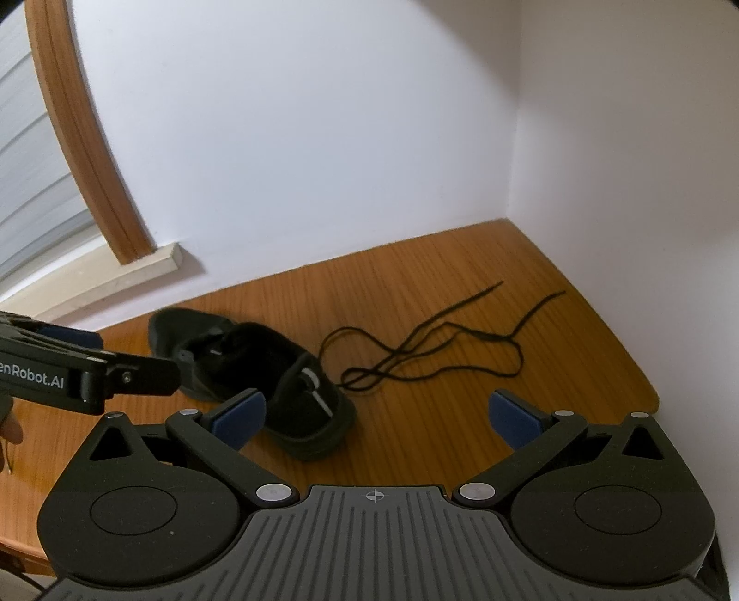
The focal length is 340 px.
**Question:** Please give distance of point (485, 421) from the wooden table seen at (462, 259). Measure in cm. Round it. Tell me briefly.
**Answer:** Estimated: 27 centimetres.

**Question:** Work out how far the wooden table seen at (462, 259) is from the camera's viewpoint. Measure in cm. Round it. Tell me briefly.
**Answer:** 53 centimetres from the camera.

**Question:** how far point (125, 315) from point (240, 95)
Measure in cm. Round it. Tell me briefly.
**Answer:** 43 centimetres

